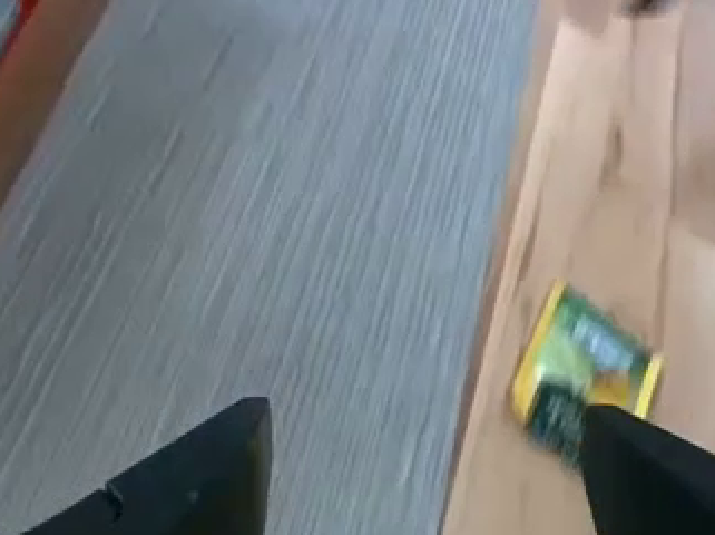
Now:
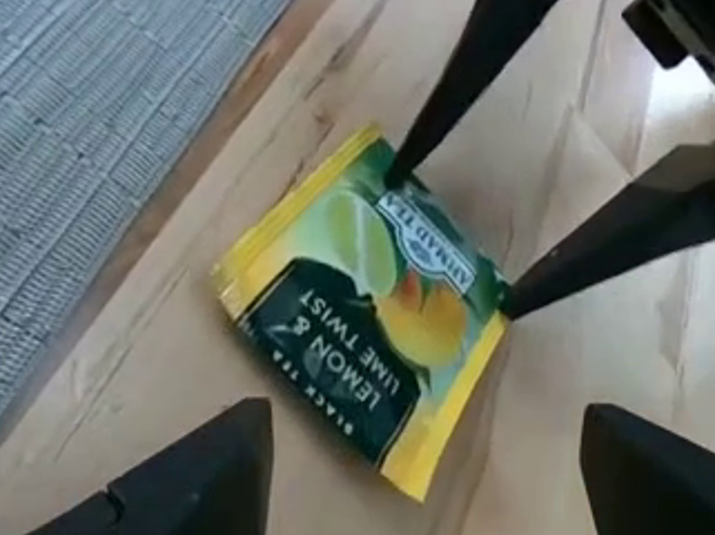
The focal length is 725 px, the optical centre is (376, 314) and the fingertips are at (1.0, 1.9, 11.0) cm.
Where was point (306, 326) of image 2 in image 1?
[556, 413]
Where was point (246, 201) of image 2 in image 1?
[506, 363]
